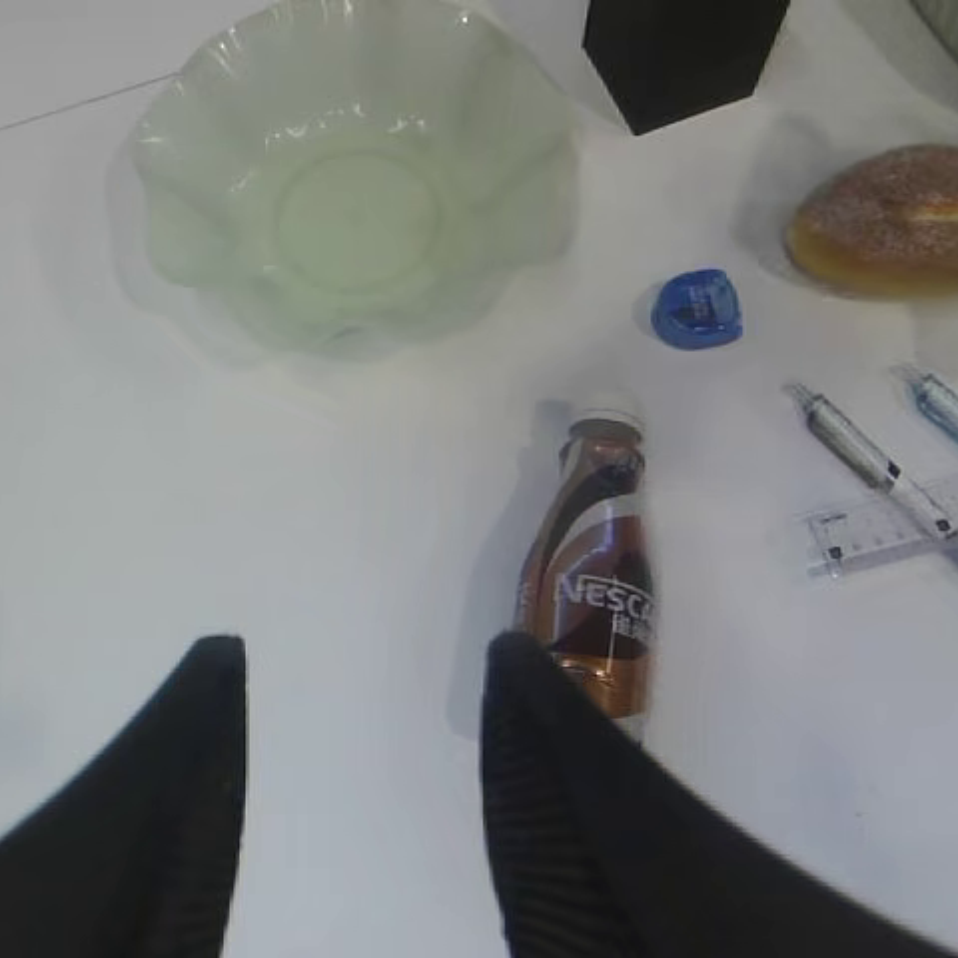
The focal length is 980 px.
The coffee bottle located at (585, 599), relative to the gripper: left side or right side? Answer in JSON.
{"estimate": "right"}

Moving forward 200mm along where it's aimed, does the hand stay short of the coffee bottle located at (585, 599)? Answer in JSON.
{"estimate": true}

